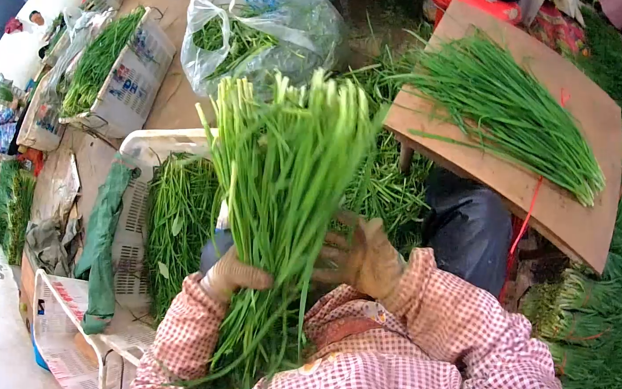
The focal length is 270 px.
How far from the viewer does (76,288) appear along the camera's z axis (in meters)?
0.81

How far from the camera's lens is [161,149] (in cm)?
78.2

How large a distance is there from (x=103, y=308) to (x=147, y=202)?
0.40 metres

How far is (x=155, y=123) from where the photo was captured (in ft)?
3.98

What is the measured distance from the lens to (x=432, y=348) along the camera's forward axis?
296mm

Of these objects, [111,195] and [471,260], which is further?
[111,195]

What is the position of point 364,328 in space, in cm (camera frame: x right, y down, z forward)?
(7.8, 19.2, 35.3)

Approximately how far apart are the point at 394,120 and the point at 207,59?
22.70 inches

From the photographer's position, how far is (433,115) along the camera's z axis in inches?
18.12

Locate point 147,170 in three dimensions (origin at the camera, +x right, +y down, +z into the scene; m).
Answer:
(-0.583, -0.086, 0.843)

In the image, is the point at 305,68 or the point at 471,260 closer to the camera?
the point at 471,260

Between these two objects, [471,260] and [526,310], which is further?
[526,310]

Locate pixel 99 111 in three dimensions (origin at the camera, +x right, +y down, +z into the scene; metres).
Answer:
(-0.942, -0.374, 0.899)

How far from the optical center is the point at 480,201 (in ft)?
1.25

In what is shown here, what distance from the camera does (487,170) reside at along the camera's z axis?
1.371 ft

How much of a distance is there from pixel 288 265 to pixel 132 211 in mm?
742

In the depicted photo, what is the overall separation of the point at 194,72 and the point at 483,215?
0.81 metres

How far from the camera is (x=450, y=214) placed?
42.2 centimetres

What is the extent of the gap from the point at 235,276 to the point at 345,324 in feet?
0.61

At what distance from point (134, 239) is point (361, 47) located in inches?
46.24

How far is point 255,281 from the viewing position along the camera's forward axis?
306 millimetres
